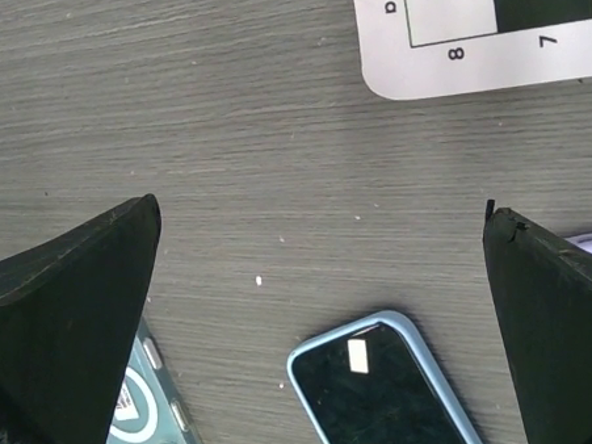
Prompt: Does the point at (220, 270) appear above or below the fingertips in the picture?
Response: The point at (220, 270) appears below the fingertips in the picture.

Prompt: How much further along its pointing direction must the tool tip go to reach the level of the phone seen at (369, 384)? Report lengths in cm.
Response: 0.8cm from the fingertips.

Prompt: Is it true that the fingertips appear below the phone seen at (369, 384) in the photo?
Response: No.

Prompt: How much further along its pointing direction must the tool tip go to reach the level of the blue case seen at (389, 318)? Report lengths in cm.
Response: 2.9cm from the fingertips.

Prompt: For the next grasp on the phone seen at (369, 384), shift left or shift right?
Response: right

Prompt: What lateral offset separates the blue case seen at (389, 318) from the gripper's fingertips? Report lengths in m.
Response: That's 0.032m to the right.

